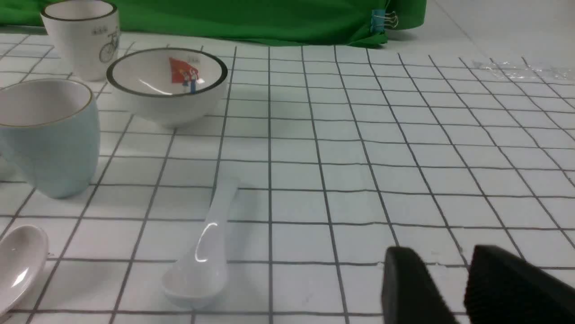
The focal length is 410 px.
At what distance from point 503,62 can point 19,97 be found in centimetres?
63.1

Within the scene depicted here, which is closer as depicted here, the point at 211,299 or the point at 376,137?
the point at 211,299

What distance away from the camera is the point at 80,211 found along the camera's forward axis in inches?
12.59

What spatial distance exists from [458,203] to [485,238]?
4.2 centimetres

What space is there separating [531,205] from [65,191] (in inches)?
15.54

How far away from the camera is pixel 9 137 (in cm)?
27.4

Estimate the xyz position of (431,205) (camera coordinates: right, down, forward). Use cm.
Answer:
(11.8, 3.2, 35.6)

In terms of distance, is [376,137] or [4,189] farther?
[376,137]

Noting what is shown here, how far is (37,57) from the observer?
522 mm

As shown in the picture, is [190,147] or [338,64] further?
[338,64]

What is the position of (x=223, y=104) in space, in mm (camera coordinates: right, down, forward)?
(-83, -74, 468)

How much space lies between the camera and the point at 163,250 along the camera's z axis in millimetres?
296

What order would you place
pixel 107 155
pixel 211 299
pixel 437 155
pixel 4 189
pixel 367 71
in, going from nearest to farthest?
pixel 211 299 < pixel 4 189 < pixel 107 155 < pixel 437 155 < pixel 367 71

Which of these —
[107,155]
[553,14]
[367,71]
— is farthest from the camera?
[553,14]

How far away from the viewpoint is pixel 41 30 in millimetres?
590

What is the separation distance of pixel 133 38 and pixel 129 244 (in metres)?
0.404

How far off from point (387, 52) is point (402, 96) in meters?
0.142

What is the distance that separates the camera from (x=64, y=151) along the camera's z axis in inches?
11.59

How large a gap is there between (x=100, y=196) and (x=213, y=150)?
0.354 feet

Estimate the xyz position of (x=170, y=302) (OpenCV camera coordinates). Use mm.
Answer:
(-81, 86, 263)

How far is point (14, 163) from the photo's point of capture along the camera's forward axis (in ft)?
0.964

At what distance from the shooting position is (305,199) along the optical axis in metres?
0.351

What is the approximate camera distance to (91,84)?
0.481 meters
